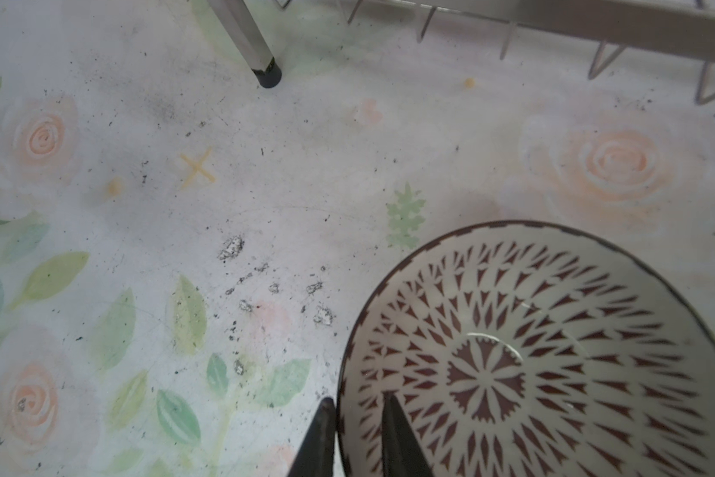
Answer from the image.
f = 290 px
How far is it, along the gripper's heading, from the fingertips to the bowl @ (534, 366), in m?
0.028
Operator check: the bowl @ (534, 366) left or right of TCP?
right
